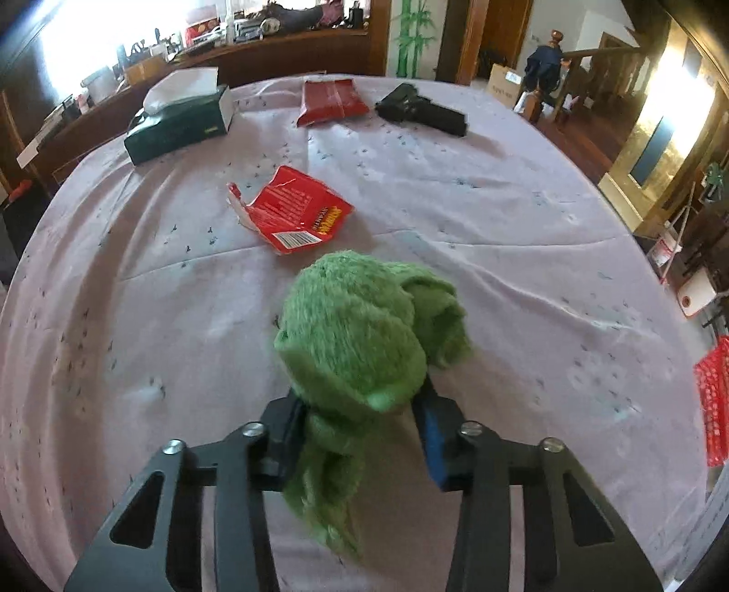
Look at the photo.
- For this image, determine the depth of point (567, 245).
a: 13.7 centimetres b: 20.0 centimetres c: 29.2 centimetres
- b
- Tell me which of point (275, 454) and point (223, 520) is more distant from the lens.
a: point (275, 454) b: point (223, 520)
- a
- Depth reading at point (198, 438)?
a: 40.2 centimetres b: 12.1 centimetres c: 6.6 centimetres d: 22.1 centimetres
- b
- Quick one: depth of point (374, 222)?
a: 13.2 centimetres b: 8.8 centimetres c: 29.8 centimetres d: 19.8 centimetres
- d
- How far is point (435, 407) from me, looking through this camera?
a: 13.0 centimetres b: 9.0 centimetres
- b
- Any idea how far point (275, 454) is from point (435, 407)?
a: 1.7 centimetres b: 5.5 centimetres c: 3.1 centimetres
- b
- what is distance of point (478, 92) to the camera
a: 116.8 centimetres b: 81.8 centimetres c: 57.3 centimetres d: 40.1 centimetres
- d
